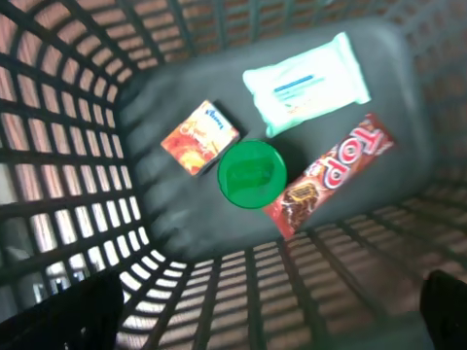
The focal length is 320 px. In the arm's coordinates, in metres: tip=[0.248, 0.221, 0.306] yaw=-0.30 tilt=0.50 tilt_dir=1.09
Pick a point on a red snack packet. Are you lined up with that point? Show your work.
Red snack packet: at (368, 141)
Where the gripper would land: (244, 212)
Gap right in the image ≈ 0.144 m
Gap up in the image ≈ 0.086 m
Image right, in the arm's axes = (cos(yaw), sin(yaw)) = (cos(-0.30), sin(-0.30)) = (0.955, -0.296)
Image up, in the arm's axes = (-sin(yaw), cos(yaw)) = (0.296, 0.955)
Move = gap right * image right + gap up * image up = 0.144 * (0.955, -0.296) + 0.086 * (0.296, 0.955) = (0.163, 0.040) m
Goal = tip + move = (0.248, 0.221) + (0.163, 0.040) = (0.411, 0.261) m
Length of the move = sqrt(0.163^2 + 0.040^2) = 0.168 m
Lined up (within 0.02 m)? 0.168 >= 0.02, so no
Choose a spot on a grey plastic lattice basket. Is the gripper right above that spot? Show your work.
Grey plastic lattice basket: at (83, 69)
Where the gripper would land: (244, 212)
Gap right in the image ≈ -0.154 m
Gap up in the image ≈ 0.139 m
Image right, in the arm's axes = (cos(yaw), sin(yaw)) = (cos(-0.30), sin(-0.30)) = (0.955, -0.296)
Image up, in the arm's axes = (-sin(yaw), cos(yaw)) = (0.296, 0.955)
Move = gap right * image right + gap up * image up = -0.154 * (0.955, -0.296) + 0.139 * (0.296, 0.955) = (-0.106, 0.178) m
Goal = tip + move = (0.248, 0.221) + (-0.106, 0.178) = (0.142, 0.399) m
Length of the move = sqrt((-0.106)^2 + 0.178^2) = 0.207 m
Lined up (within 0.02 m)? 0.207 >= 0.02, so no
